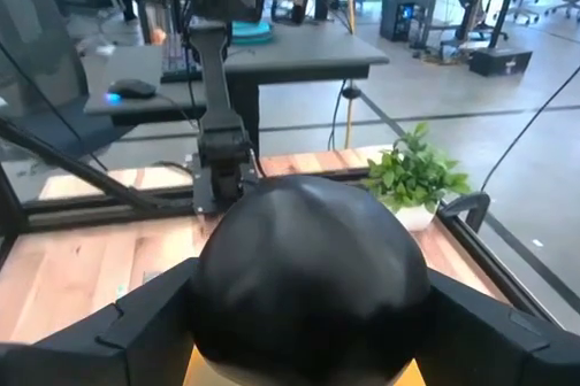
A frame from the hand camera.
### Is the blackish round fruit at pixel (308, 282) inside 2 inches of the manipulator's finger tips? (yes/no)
yes

